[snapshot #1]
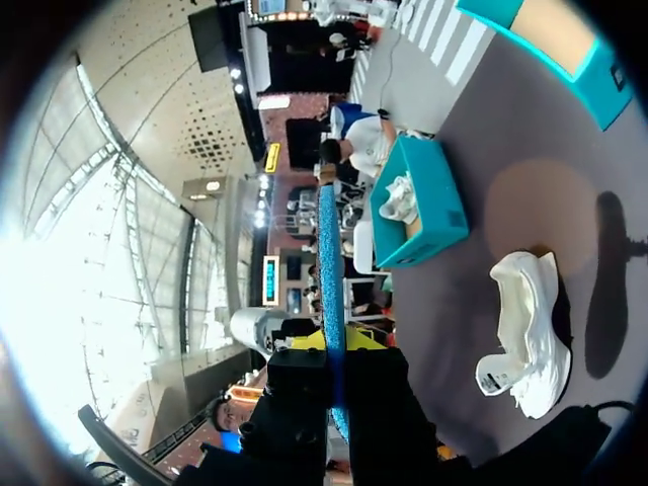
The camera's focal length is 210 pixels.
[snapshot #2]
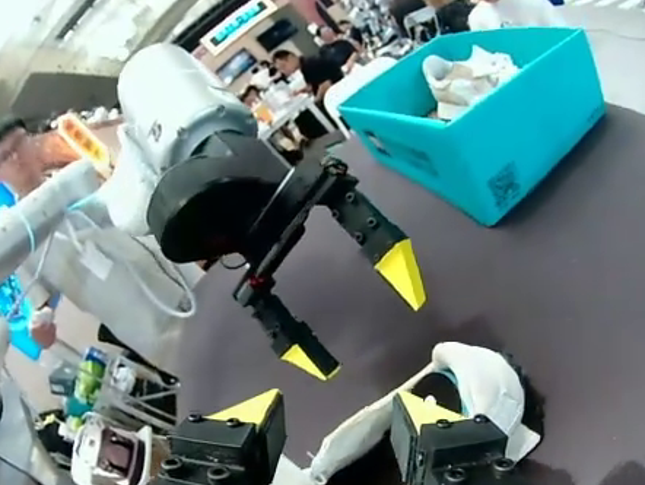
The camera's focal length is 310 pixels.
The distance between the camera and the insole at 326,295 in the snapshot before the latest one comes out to 9 centimeters.
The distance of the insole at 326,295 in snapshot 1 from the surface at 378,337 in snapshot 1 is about 258 centimeters.
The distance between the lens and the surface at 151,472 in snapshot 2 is 110 centimeters.
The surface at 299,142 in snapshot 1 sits 610 centimeters from the camera.
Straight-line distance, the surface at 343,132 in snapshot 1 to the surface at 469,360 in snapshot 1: 296 centimeters.
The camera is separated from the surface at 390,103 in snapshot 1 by 266 centimeters.
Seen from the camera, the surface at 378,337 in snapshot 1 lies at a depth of 239 centimeters.
